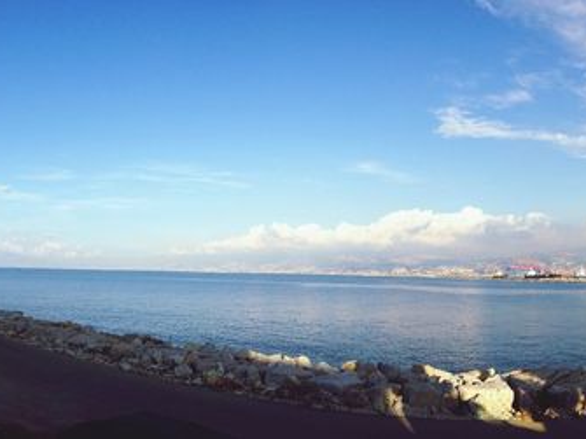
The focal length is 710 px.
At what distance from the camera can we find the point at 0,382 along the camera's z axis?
21335 millimetres

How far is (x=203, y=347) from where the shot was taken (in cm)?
3533

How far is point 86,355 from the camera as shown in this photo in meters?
29.3

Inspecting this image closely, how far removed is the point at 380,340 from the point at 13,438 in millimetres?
42935

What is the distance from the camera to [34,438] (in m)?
12.6

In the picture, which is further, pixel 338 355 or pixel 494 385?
pixel 338 355

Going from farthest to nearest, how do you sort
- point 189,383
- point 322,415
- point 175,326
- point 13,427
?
1. point 175,326
2. point 189,383
3. point 322,415
4. point 13,427

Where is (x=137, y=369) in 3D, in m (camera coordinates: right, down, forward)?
(-5.40, 5.25, 25.25)

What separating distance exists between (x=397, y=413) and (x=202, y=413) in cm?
490

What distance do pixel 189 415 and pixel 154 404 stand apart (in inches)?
61.8

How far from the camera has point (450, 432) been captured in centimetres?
1619

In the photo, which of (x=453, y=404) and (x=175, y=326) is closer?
(x=453, y=404)

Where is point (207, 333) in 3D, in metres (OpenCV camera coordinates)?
(-7.04, 9.41, 59.57)

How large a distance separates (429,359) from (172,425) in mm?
34083

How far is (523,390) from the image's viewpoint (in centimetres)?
1849

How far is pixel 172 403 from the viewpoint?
18.8 metres

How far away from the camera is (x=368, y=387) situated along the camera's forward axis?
2033cm

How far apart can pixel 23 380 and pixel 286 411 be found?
28.0 feet

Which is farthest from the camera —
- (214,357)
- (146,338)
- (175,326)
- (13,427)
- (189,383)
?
(175,326)

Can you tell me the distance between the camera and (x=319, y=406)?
738 inches

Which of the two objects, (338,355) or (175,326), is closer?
(338,355)

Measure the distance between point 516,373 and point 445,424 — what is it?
6.54 metres

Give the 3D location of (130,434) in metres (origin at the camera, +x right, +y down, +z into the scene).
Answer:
(-2.12, 2.82, 9.50)
